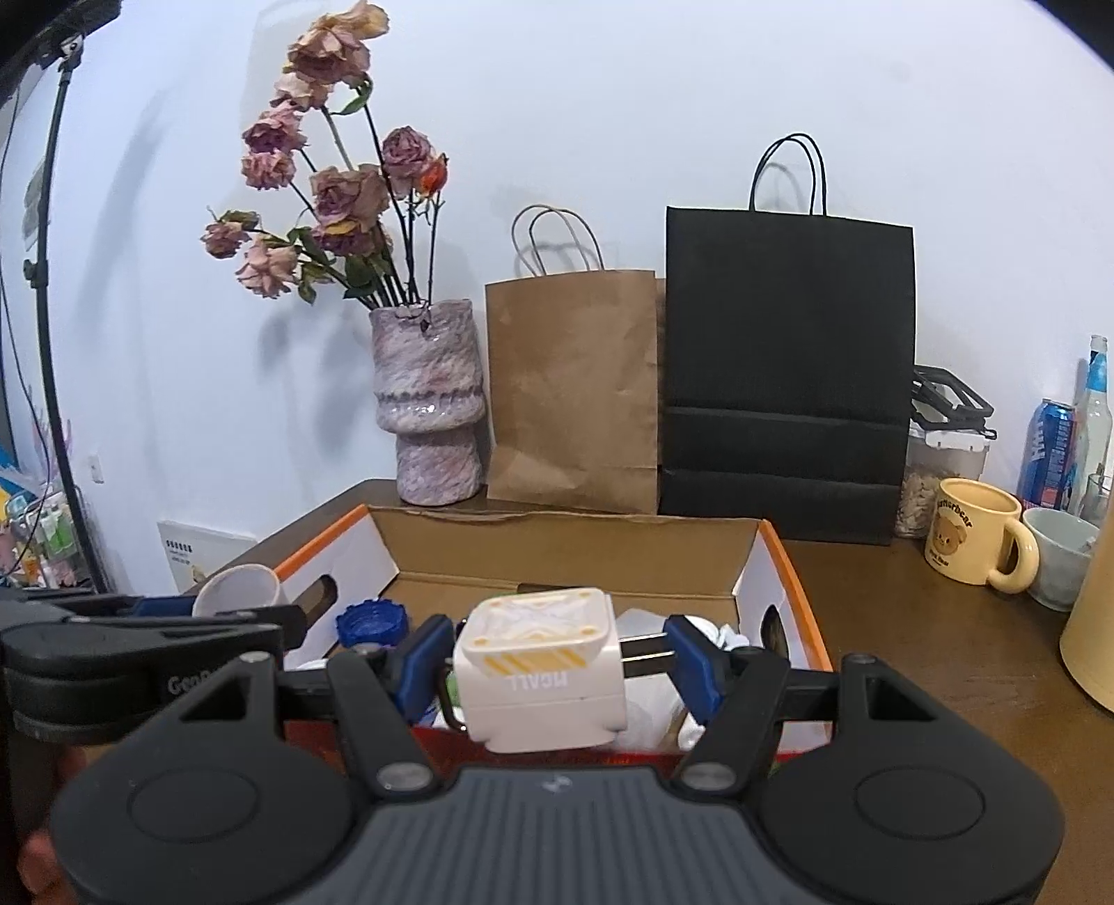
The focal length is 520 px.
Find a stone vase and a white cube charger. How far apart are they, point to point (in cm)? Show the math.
Stone vase: pixel (427, 369), depth ≈ 55.4 cm
White cube charger: pixel (535, 661), depth ≈ 11.4 cm
Gap in the image plane ≈ 23.4 cm
Depth gap = 55.4 - 11.4 = 44.0 cm
Total distance = sqrt(gap in the image plane^2 + depth gap^2) = sqrt(23.4^2 + 44.0^2) = 49.8 cm
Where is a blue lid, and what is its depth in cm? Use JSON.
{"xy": [381, 620], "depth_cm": 35.2}
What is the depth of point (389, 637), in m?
0.340
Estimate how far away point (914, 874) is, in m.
0.032
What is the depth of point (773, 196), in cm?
48.8
